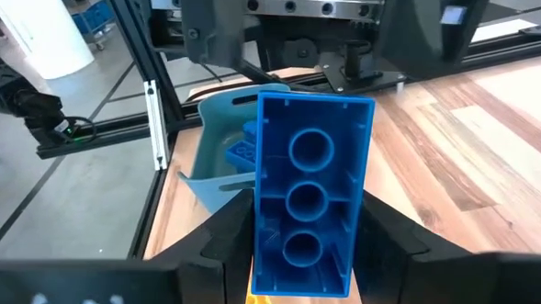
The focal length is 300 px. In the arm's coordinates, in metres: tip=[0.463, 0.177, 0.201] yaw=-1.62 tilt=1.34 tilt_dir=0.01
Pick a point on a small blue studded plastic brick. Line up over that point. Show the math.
Small blue studded plastic brick: at (308, 204)
Spot straight below the gripper: (295, 200)
Offset right in the image: about 0.004 m
Offset up in the image: about -0.010 m
Image right, in the arm's axes = (cos(yaw), sin(yaw)) = (cos(-1.62), sin(-1.62)) = (-0.049, -0.999)
Image up, in the arm's axes = (-sin(yaw), cos(yaw)) = (0.999, -0.049)
Move = offset right * image right + offset up * image up = 0.004 * (-0.049, -0.999) + (-0.010) * (0.999, -0.049) = (-0.010, -0.004) m
Goal = tip + move = (0.463, 0.177) + (-0.010, -0.004) = (0.453, 0.173) m
Distance to move = sqrt((-0.010)^2 + (-0.004)^2) = 0.011 m
Lined up before the move (within 0.02 m)? 0.011 < 0.02, so yes
